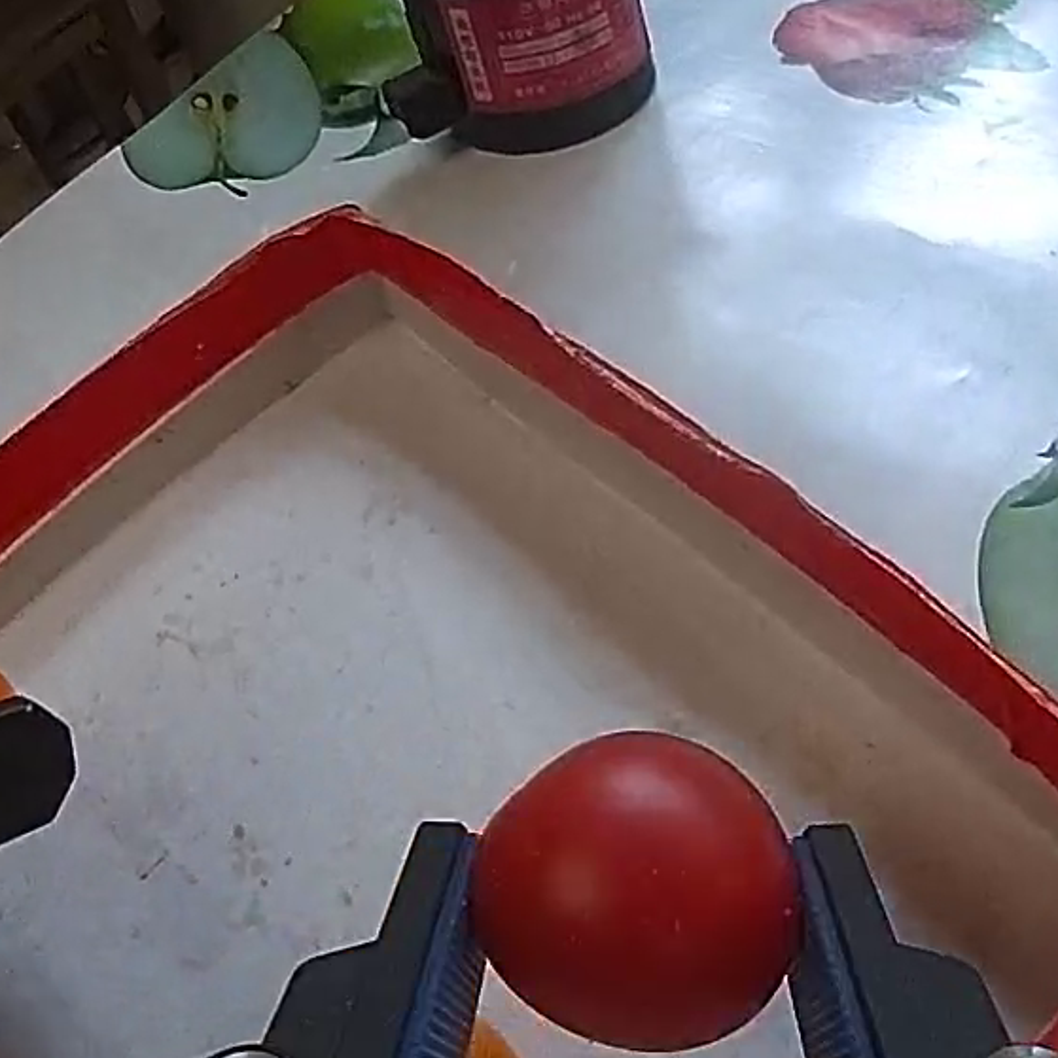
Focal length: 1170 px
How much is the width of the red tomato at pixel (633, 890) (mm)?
About 31 mm.
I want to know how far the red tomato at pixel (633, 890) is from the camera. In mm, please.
About 101 mm.
